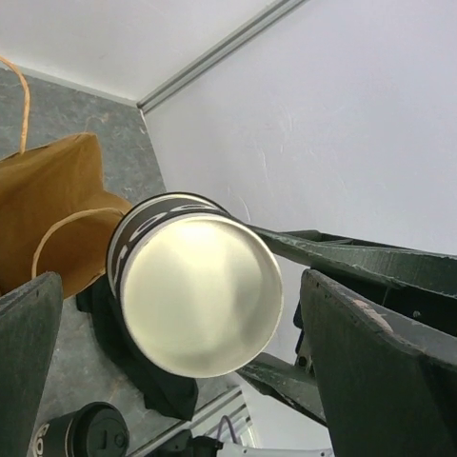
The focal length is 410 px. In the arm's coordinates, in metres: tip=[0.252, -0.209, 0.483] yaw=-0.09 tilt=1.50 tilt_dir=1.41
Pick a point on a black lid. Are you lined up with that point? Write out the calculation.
Black lid: at (101, 438)
Spot straight below the gripper: (179, 281)
Gap right in the picture ~ 0.245 m (measured in the arm's xy plane; from this camera angle, the point appears left of the landing spot)
Gap up in the picture ~ -0.002 m
Picture right, in the arm's axes = (cos(yaw), sin(yaw)) = (cos(-0.09), sin(-0.09)) = (0.996, -0.090)
Picture up, in the arm's axes = (-sin(yaw), cos(yaw)) = (0.090, 0.996)
Move = gap right * picture right + gap up * picture up = 0.245 * (0.996, -0.090) + (-0.002) * (0.090, 0.996) = (0.244, -0.024) m
New position = tip + move = (0.252, -0.209) + (0.244, -0.024) = (0.496, -0.233) m
Length of the move = sqrt(0.244**2 + (-0.024)**2) = 0.245 m
Lined up (within 0.02 m)? 0.245 >= 0.02, so no
